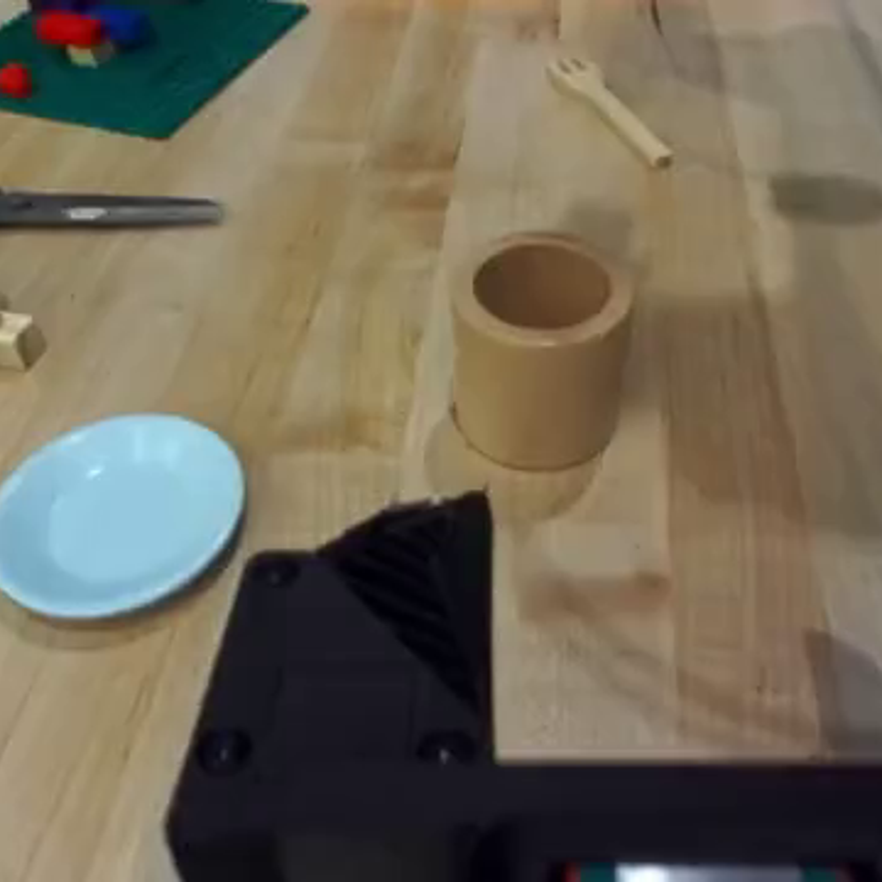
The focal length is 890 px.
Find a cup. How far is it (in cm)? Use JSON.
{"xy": [542, 349], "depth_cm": 26.3}
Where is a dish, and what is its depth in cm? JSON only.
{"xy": [113, 510], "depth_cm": 28.6}
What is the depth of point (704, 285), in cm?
36.9
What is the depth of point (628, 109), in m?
0.47
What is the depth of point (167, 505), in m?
0.29
